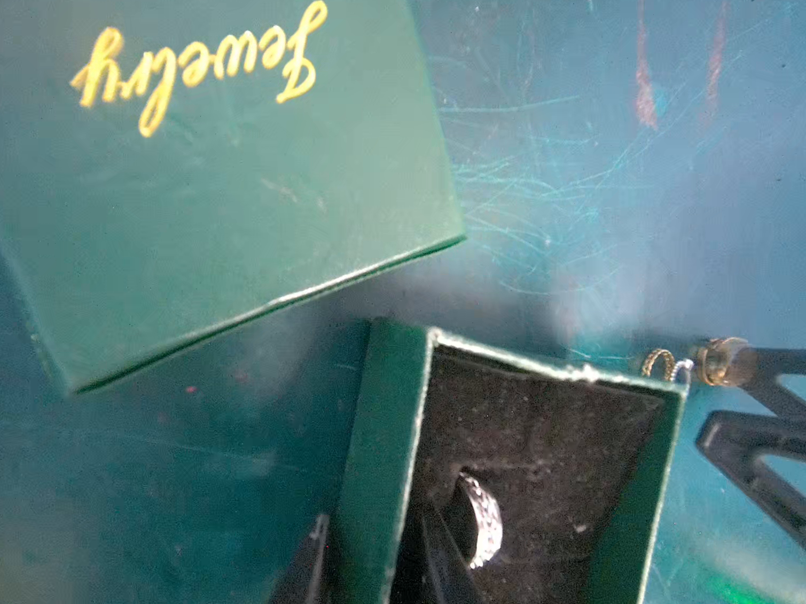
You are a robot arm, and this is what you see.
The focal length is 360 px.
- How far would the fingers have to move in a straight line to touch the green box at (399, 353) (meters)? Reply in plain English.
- Measured from the fingertips, the green box at (399, 353) is 0.044 m away.
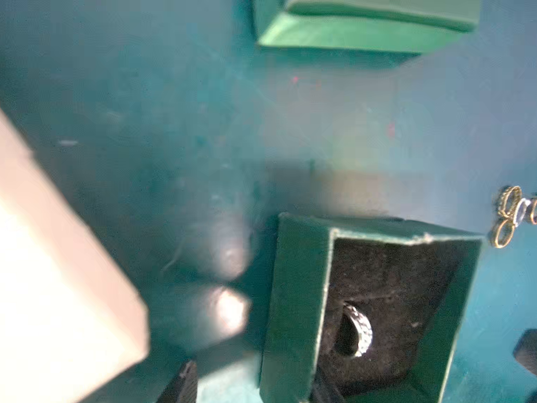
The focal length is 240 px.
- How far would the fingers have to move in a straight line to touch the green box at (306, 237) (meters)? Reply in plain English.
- Measured from the fingertips, the green box at (306, 237) is 0.052 m away.
